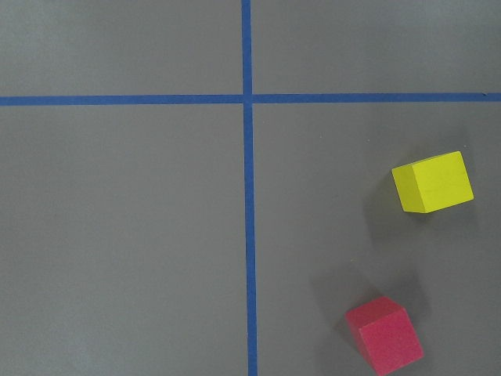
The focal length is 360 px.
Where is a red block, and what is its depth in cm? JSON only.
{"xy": [380, 324], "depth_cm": 34.7}
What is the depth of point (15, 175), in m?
0.386
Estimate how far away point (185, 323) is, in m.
0.389
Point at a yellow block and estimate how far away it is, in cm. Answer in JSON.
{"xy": [434, 183], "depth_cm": 35.0}
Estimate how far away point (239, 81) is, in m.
0.397
